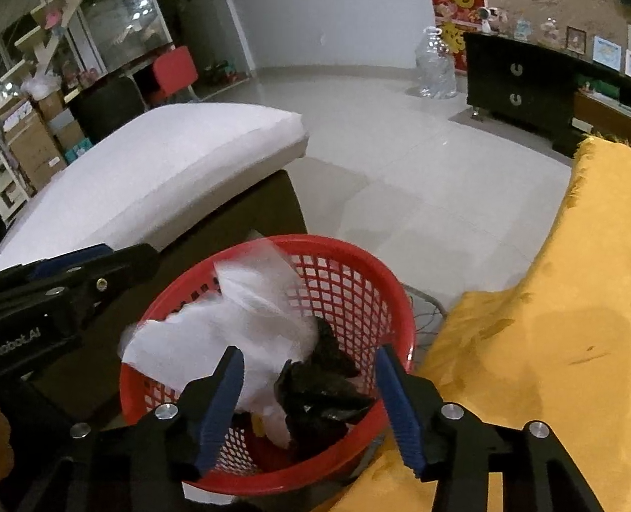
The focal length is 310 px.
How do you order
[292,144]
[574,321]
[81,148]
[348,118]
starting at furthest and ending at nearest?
1. [81,148]
2. [348,118]
3. [292,144]
4. [574,321]

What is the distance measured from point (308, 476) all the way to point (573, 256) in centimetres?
25.0

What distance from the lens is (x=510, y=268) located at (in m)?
0.650

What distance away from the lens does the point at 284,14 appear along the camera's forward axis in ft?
7.269

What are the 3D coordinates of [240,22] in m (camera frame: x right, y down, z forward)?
(-0.833, -2.696, 2.712)

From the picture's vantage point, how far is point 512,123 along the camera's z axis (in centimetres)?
116.2

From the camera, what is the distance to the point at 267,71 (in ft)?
9.960

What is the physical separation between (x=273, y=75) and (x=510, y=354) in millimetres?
3498

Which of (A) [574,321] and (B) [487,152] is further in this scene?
(B) [487,152]

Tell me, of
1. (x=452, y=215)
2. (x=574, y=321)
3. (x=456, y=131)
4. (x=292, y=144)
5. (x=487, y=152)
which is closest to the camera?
(x=574, y=321)

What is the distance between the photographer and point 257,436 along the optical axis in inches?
10.47

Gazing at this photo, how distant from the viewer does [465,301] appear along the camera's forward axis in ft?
1.176

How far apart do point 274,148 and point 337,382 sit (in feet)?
1.296

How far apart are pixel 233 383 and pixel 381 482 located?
0.098 metres

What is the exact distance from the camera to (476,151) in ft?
3.395

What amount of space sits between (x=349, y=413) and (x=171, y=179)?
1.245 feet

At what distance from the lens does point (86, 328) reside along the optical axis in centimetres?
38.6

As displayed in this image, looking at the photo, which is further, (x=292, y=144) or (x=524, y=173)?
(x=524, y=173)

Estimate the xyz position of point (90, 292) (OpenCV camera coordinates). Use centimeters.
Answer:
(-8.9, 1.3, 9.8)

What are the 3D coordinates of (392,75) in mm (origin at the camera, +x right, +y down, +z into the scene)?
(558, -1317, 1918)

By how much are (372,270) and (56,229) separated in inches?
20.09

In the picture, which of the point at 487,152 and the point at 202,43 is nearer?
the point at 487,152

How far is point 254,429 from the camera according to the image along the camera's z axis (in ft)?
0.875
